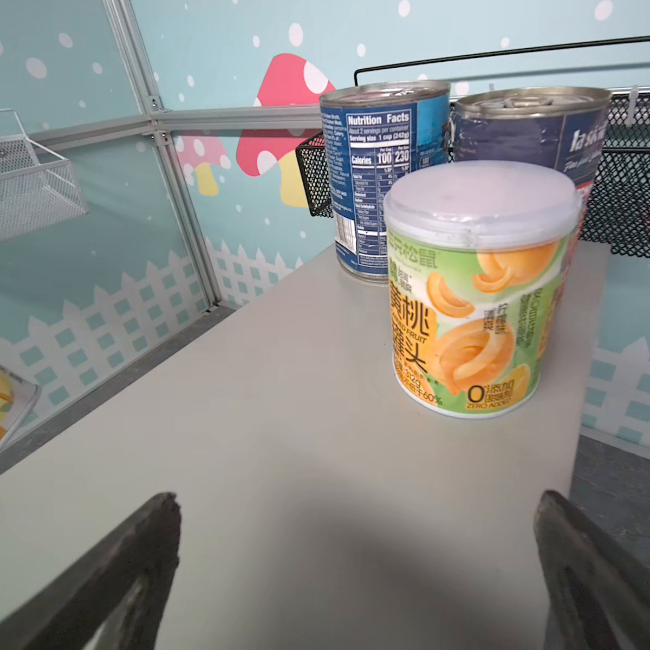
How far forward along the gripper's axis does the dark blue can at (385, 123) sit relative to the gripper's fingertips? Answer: 17.0 centimeters.
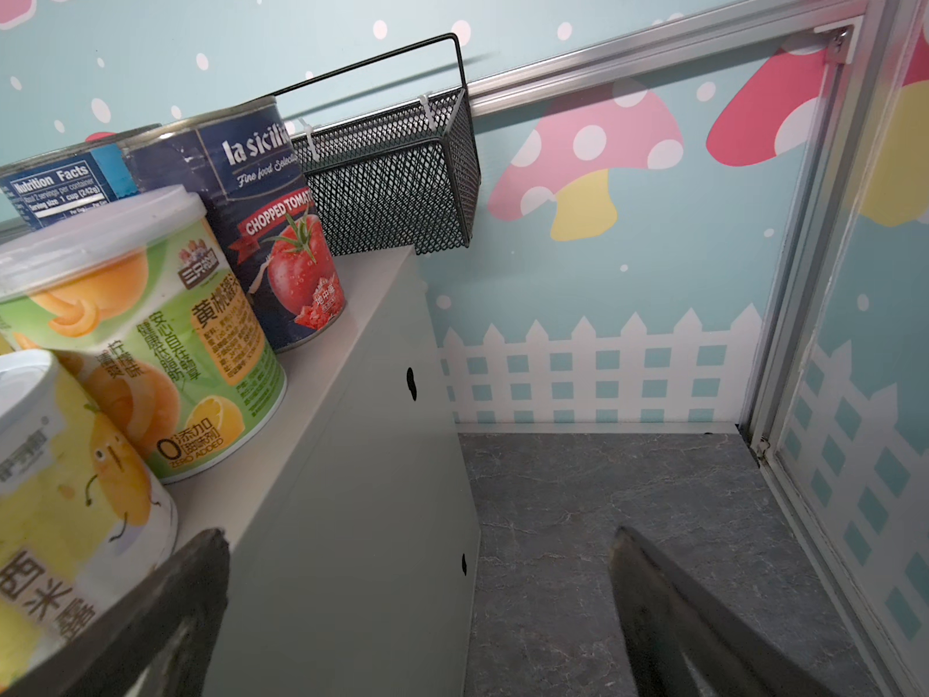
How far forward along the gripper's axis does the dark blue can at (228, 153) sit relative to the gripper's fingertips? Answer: 12.2 centimeters.
